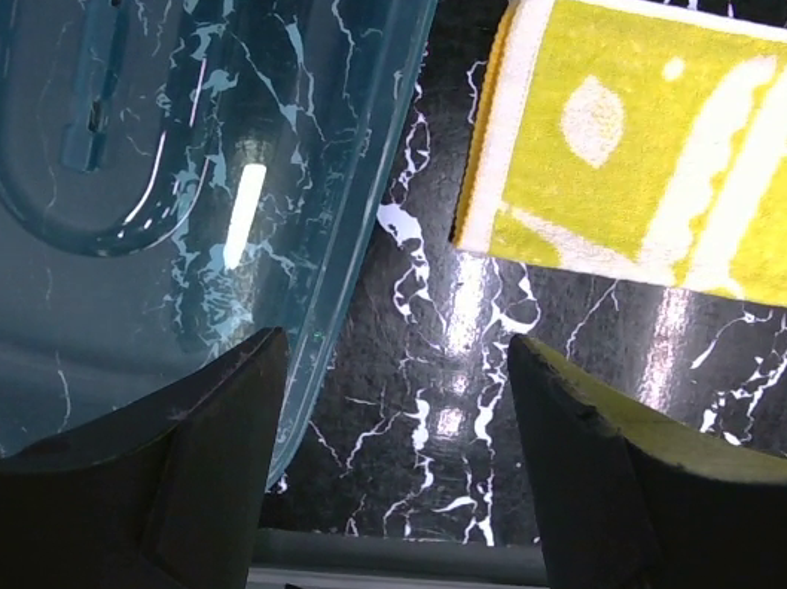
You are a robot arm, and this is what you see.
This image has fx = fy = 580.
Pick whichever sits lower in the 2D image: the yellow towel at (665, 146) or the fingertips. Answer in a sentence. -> The fingertips are lower in the 2D image.
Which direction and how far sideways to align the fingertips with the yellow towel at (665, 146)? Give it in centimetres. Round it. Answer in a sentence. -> Seen from the wrist camera, the yellow towel at (665, 146) is offset from the fingertips by 12 centimetres right.
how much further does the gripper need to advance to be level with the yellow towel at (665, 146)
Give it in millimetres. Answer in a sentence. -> The gripper's remaining advance to be level with the yellow towel at (665, 146) is 139 millimetres.
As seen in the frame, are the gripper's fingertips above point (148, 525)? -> Yes.
